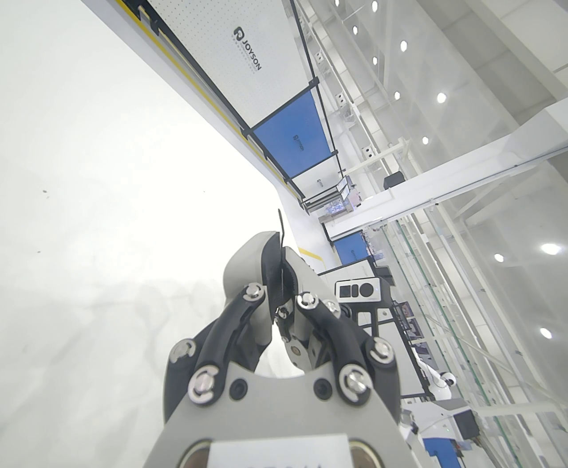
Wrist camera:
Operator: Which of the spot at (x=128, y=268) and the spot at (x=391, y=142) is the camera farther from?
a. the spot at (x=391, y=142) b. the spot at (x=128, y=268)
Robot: a
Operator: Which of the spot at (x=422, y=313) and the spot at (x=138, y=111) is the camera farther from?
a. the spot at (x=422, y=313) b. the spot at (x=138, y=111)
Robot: a
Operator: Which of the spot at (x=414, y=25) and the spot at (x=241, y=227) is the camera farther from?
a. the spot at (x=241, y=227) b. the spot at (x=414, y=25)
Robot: b
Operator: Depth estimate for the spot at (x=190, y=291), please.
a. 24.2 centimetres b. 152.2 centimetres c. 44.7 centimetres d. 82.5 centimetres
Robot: a
